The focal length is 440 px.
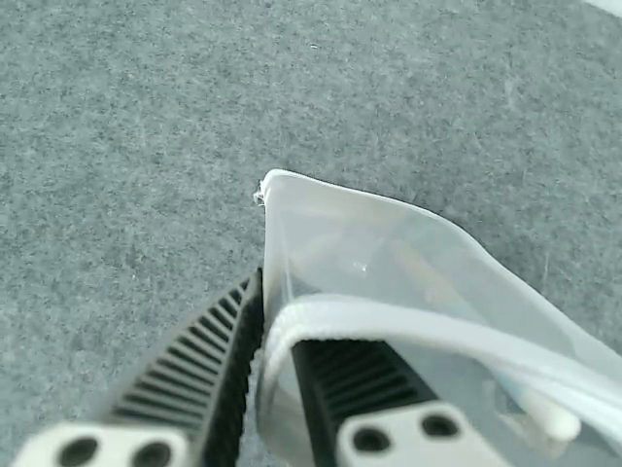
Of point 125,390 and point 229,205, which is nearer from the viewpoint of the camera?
point 125,390

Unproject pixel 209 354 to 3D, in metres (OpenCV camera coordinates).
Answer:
(-0.022, 0.026, 0.096)

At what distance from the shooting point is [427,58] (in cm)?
35.8

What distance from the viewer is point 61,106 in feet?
1.05

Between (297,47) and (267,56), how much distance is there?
1.01 inches

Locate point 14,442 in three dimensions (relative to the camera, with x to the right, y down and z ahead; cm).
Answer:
(-18.3, 12.7, 27.0)

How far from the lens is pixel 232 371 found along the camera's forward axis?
95 millimetres

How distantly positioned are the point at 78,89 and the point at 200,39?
99 millimetres

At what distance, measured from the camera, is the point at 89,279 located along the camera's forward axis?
29.2cm

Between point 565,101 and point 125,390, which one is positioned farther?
point 565,101

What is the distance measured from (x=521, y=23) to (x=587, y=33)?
0.205 feet

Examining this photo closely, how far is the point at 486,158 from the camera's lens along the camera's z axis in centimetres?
34.2

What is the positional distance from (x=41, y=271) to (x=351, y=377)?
27.5 centimetres

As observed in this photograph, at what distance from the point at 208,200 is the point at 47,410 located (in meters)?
0.17

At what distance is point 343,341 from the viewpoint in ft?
0.33

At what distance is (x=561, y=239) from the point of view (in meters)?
0.33

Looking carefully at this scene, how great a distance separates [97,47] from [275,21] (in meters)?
0.14

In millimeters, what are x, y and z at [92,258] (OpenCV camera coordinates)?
(-146, 15, 296)

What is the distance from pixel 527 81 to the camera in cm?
36.3

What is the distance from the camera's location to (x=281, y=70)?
0.34 meters
